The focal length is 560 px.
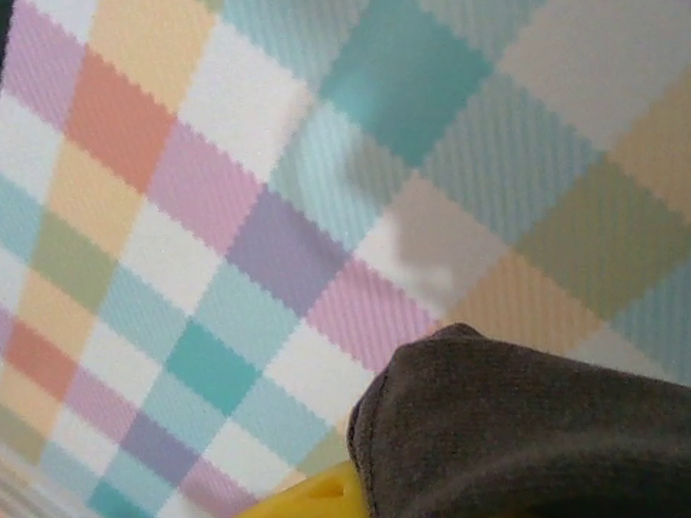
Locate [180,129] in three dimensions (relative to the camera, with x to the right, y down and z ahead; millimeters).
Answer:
(-128, -101, 451)

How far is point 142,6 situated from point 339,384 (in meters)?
0.34

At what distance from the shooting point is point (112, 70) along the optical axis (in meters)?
0.45

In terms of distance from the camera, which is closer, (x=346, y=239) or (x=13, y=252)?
(x=346, y=239)

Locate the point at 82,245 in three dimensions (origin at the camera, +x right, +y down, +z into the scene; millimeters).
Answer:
(-253, -13, 554)

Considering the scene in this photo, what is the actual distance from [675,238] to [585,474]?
343mm

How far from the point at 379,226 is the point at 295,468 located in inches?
12.09

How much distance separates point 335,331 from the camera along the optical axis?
0.49 m

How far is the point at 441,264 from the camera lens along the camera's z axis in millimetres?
419

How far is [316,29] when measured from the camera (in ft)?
1.23

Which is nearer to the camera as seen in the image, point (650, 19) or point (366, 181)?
point (650, 19)

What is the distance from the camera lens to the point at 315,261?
1.510 feet

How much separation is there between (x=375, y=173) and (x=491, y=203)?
0.09 metres

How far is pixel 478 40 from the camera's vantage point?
1.123 feet

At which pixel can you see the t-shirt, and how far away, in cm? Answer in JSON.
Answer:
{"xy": [613, 454], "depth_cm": 6.3}

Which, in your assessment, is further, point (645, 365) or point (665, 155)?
point (645, 365)

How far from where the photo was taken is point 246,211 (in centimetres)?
46.3

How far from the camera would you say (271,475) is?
610 millimetres
